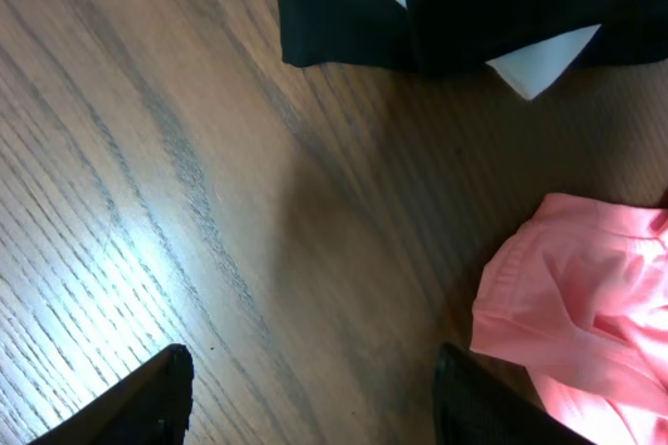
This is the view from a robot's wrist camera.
Is the claw hovering to the right of the pink cloth at pixel (590,302)? Yes or no? No
Would a robot that picked up the pink cloth at pixel (590,302) and carried it to the black fabric at pixel (456,29) need to move it farther from the camera or closer to the camera? Closer
Looking at the image, are the gripper's fingertips to the left or to the right of the black fabric at pixel (456,29)? Left
In the photo, which way is away from the black fabric at pixel (456,29) for the gripper, vertically speaking? Down
With respect to the black fabric at pixel (456,29), does the pink cloth at pixel (590,302) appear down or up in the frame? Down
